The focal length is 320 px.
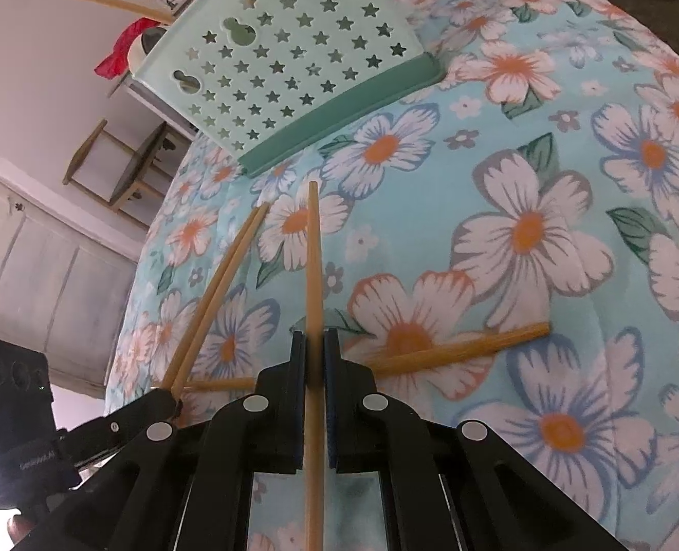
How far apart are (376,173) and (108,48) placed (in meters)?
2.158

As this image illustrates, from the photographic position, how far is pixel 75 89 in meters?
1.019

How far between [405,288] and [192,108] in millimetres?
206

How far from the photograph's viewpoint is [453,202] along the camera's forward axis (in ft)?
0.417

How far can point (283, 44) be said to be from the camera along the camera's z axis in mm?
159

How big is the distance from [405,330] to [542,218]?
7.1cm

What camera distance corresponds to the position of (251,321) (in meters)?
0.169

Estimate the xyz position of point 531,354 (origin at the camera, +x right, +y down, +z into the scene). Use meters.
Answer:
(0.065, 0.027, 0.090)

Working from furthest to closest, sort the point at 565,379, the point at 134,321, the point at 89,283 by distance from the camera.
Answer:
1. the point at 89,283
2. the point at 134,321
3. the point at 565,379

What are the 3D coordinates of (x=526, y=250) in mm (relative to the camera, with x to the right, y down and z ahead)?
(70, -9, 103)

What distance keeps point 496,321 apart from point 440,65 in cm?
17.5

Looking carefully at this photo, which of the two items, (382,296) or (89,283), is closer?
(382,296)

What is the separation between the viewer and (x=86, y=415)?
1.052m

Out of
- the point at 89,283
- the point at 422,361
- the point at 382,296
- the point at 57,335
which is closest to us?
the point at 422,361

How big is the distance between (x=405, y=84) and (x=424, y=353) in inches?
6.59

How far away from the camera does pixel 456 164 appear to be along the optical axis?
0.132 metres

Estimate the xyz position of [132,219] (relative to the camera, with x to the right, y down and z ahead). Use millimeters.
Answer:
(-1037, -277, 1332)

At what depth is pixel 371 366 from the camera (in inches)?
4.69

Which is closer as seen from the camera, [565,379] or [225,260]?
[565,379]

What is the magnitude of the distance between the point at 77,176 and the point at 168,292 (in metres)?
1.510

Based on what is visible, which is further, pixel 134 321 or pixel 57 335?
pixel 57 335

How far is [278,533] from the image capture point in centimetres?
10.5

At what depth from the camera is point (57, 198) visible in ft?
3.429
